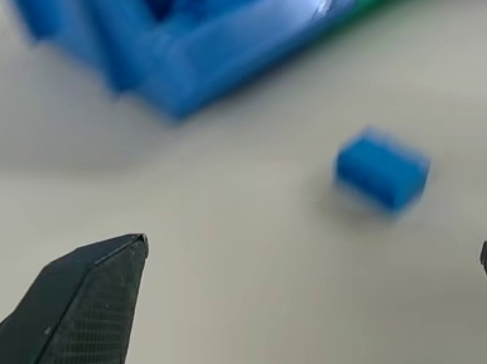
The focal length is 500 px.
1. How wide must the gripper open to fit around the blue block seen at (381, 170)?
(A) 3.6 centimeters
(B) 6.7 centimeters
(A)
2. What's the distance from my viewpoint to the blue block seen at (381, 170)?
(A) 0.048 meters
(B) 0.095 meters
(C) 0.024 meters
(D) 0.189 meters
(D)
